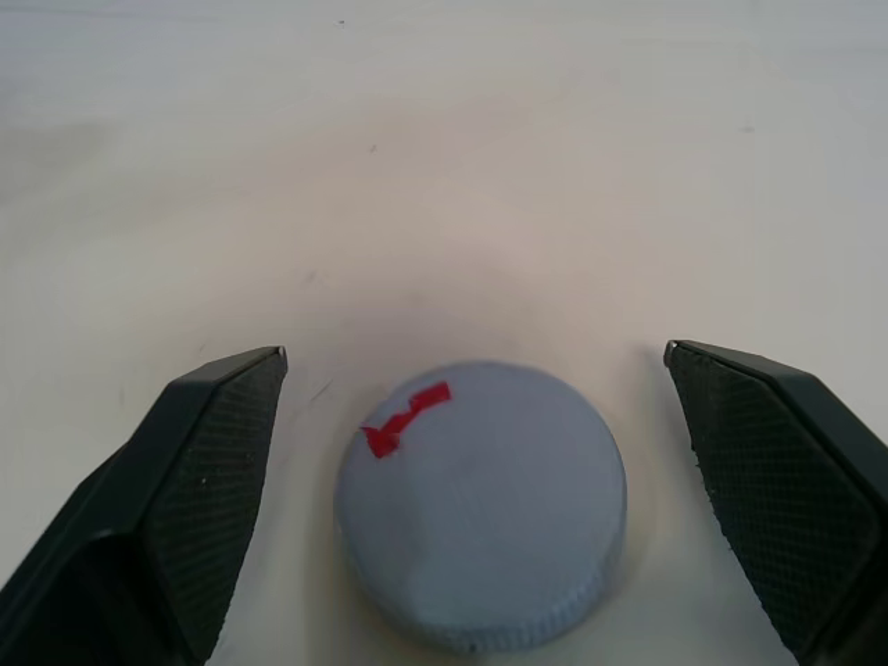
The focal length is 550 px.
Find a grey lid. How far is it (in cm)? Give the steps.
Pixel: (480, 504)
Opposite edges: (335, 507), (626, 507)
Size in the image = 626 - 335 = 291 px
True size ≈ 4.2 cm
Depth = focal length * true size / size in the image = 550 * 4.2 / 291 = 7.9 cm
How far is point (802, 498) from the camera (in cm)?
6.5
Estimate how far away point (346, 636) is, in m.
0.080
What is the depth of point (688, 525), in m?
0.087
